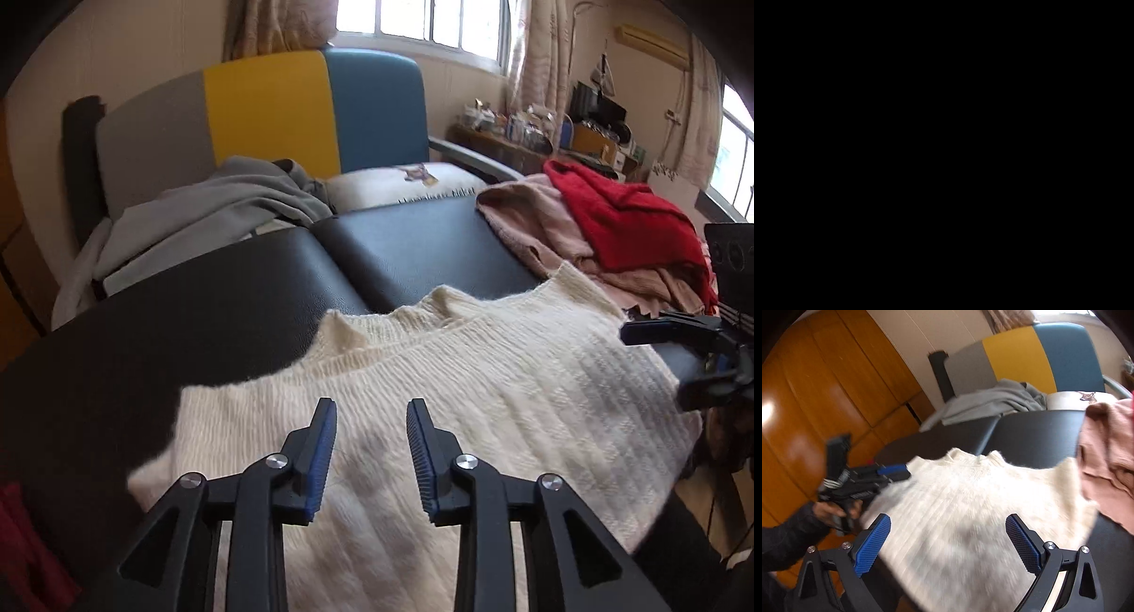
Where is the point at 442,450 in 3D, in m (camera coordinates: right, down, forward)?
(0.023, 0.041, 0.086)

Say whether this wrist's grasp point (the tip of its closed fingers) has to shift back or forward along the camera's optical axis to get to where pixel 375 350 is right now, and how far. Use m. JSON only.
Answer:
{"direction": "forward", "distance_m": 0.076}

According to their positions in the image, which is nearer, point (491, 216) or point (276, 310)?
point (276, 310)

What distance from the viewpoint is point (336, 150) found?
0.809 meters

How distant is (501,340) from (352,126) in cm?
89.2

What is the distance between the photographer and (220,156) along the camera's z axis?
674mm

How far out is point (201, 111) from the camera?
56.8 centimetres

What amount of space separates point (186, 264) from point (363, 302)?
0.852ft

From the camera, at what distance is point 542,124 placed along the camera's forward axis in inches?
42.48

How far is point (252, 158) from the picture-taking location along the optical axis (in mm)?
667

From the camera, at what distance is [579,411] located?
0.164 metres

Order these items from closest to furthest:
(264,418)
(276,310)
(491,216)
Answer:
1. (264,418)
2. (276,310)
3. (491,216)

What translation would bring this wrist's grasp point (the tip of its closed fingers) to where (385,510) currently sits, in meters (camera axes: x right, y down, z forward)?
(0.007, 0.063, 0.001)

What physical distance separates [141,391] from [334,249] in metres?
0.281

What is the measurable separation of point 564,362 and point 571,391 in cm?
2.7

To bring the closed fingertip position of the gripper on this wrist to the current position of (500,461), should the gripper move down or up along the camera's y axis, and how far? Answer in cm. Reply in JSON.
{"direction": "down", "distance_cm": 4.7}

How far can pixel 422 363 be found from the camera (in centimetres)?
19.9

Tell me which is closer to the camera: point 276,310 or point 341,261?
point 276,310

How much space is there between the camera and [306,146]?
76.4cm

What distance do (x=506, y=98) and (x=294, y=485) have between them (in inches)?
78.15

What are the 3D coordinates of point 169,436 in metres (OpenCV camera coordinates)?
(-0.172, 0.094, 0.186)

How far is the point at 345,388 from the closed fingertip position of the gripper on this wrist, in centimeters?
5.7

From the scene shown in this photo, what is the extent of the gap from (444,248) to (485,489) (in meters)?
0.343

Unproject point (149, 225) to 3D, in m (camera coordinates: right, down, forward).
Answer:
(-0.523, -0.237, 0.498)

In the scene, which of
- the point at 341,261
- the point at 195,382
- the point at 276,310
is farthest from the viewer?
the point at 341,261

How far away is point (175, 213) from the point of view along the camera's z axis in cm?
52.1

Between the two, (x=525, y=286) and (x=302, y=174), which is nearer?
(x=525, y=286)
